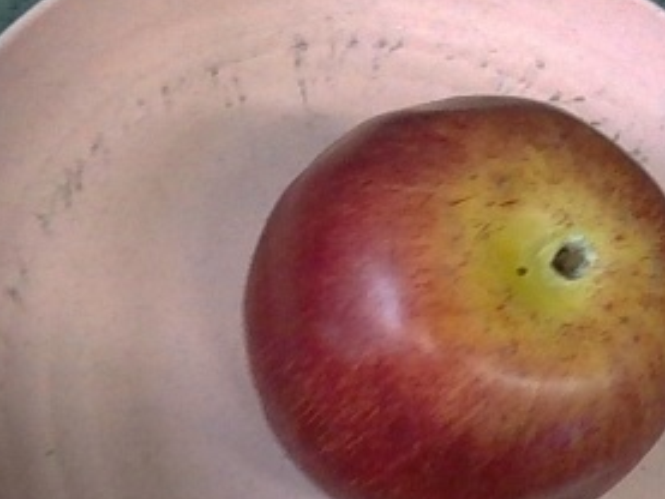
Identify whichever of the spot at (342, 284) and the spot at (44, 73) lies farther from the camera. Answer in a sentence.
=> The spot at (44, 73) is the more distant one.
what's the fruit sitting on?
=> a pale pinkish dish with dark scuff marks
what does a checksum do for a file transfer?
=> It lets you check that the data arrived without being corrupted.
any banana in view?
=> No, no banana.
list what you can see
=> a red and yellow apple, a pale pink dish
